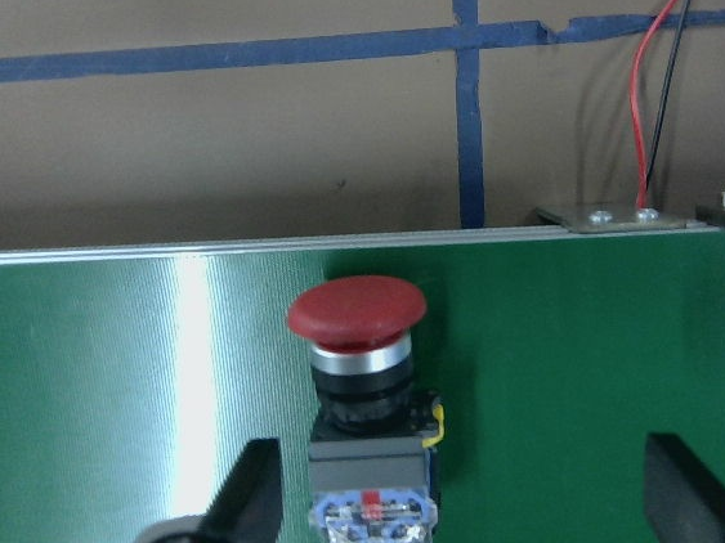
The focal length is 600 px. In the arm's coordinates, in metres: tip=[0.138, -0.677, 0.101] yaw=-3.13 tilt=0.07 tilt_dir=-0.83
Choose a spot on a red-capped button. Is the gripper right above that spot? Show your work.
Red-capped button: pixel (350, 314)
Where the gripper would land: (456, 404)
Gap right in the image ≈ -0.029 m
Gap up in the image ≈ 0.035 m
Image right, in the arm's axes = (cos(yaw), sin(yaw)) = (cos(-3.13), sin(-3.13)) = (-1.000, -0.012)
Image up, in the arm's axes = (-sin(yaw), cos(yaw)) = (0.012, -1.000)
Move = gap right * image right + gap up * image up = -0.029 * (-1.000, -0.012) + 0.035 * (0.012, -1.000) = (0.029, -0.035) m
Target = tip + move = (0.138, -0.677) + (0.029, -0.035) = (0.167, -0.712) m
Length of the move = sqrt(0.029^2 + (-0.035)^2) = 0.045 m
Lined up (within 0.02 m)? 0.045 >= 0.02, so no
